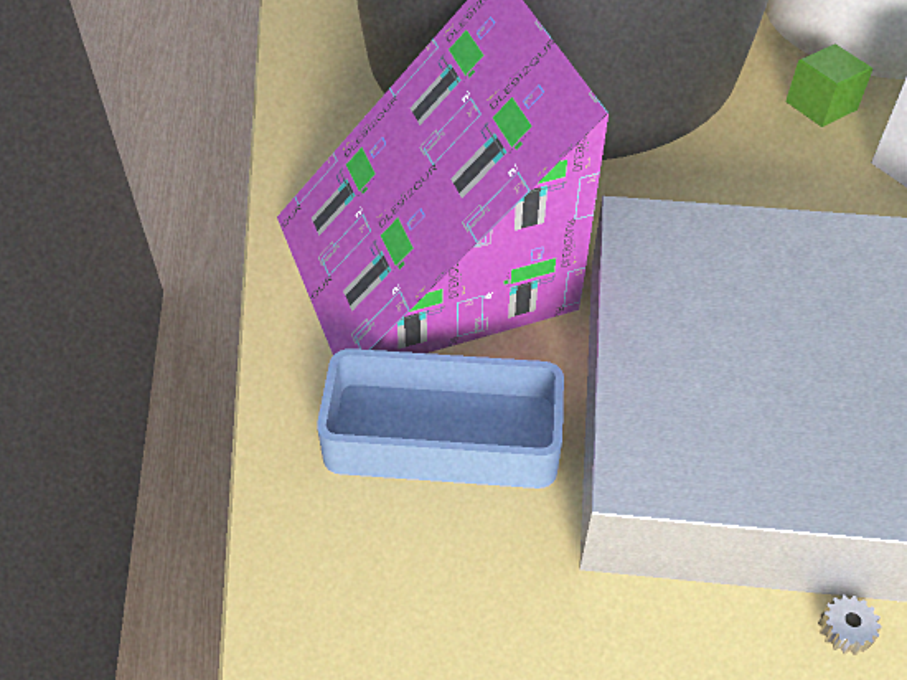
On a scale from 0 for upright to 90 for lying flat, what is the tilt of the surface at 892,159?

Approx. 0 deg.

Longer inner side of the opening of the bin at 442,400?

Approx. 9.7 cm.

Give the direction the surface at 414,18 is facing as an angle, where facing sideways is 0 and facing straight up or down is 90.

Approx. 3 deg.

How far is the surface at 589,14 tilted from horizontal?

Approx. 89 deg.

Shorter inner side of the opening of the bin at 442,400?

Approx. 4.4 cm.

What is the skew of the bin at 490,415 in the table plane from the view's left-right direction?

Approx. 5 deg.

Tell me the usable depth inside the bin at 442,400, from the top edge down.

Approx. 2.1 cm.

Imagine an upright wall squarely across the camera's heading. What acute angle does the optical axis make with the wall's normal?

Approx. 48 deg.

